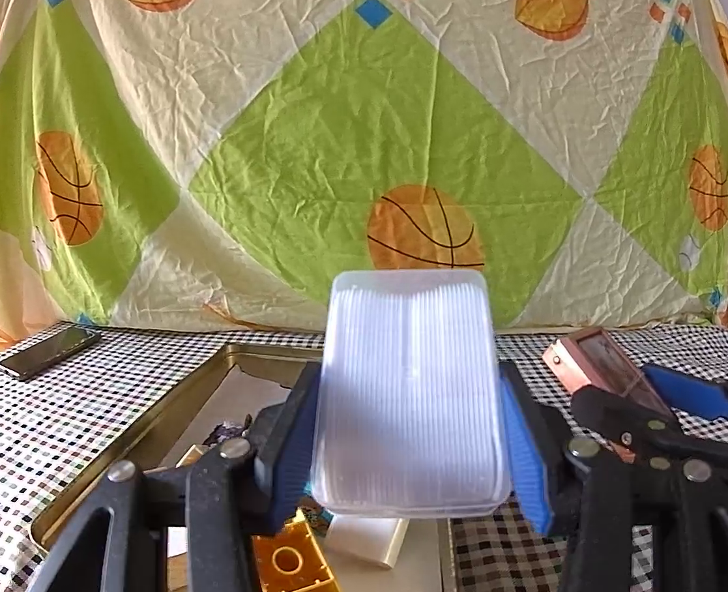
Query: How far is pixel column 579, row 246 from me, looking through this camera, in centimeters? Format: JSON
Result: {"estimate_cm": 50.7}
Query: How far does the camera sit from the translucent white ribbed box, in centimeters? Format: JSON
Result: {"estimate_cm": 10.8}
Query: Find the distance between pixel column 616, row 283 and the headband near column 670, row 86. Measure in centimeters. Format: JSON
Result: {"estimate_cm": null}
